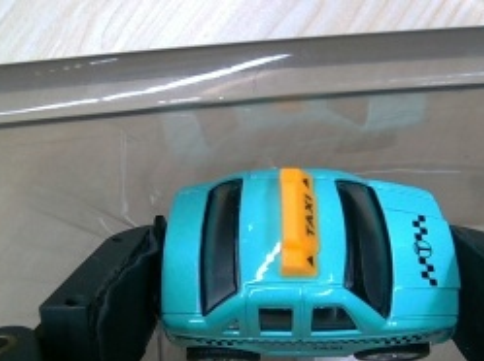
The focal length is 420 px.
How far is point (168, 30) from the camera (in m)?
0.20
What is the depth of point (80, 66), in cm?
6.5
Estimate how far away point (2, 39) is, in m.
0.20
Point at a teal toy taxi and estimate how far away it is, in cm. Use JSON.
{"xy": [310, 266], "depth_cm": 7.5}
